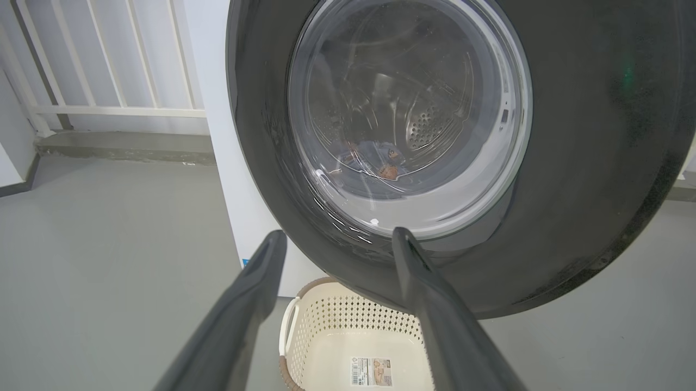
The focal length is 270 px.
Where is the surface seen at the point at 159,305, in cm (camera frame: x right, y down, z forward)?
(-42.2, 26.1, 58.9)

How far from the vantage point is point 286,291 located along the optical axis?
1.986 ft

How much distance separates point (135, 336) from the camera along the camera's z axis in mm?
523

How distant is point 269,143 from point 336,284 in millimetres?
294

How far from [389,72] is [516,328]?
1.981 ft

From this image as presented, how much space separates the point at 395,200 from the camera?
480mm

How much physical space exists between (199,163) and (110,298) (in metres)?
0.672

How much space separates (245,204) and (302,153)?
152mm

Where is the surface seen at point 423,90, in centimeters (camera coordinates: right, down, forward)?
(12.2, -15.7, 41.3)

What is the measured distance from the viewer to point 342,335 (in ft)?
1.801

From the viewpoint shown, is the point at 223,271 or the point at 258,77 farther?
the point at 223,271

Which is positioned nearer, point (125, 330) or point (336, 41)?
point (336, 41)

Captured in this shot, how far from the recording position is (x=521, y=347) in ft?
1.760

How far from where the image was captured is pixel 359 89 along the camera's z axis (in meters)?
0.424

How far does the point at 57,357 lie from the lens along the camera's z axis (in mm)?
471

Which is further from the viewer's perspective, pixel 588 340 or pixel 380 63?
pixel 588 340

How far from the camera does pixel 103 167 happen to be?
1128 millimetres
